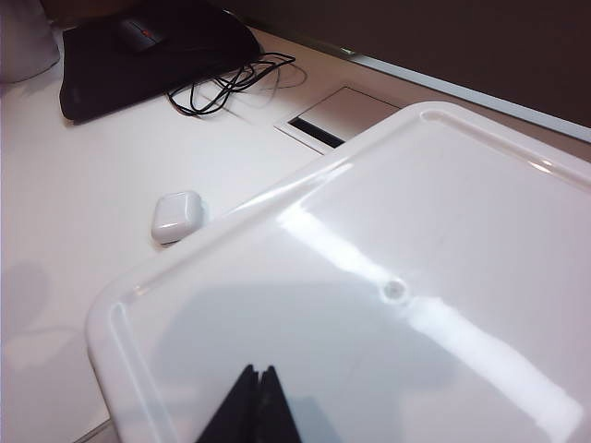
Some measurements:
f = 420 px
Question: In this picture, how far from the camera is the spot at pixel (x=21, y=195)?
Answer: It's about 49.0 cm away.

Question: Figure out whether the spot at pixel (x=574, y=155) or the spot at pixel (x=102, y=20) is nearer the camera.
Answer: The spot at pixel (x=574, y=155) is closest.

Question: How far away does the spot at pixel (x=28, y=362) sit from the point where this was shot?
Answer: 32.8 cm or so.

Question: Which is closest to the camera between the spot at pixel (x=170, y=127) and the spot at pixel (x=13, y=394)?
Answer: The spot at pixel (x=13, y=394) sits closer.

